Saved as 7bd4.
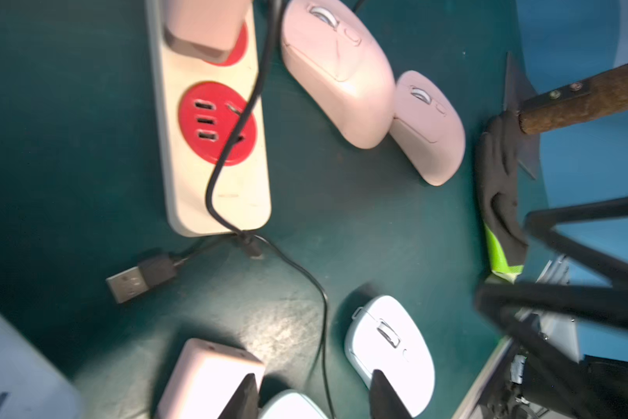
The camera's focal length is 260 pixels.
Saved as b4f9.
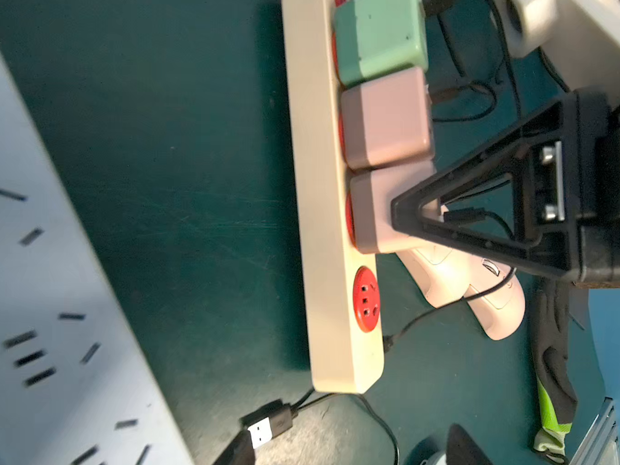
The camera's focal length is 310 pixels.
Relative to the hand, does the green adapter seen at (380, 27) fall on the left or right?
right
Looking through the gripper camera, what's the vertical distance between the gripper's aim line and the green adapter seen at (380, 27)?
Moving 0.114 meters up aligns it.
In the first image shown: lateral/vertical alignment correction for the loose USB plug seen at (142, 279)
Move 0.082 meters left and 0.010 meters up to align with the loose USB plug seen at (142, 279).
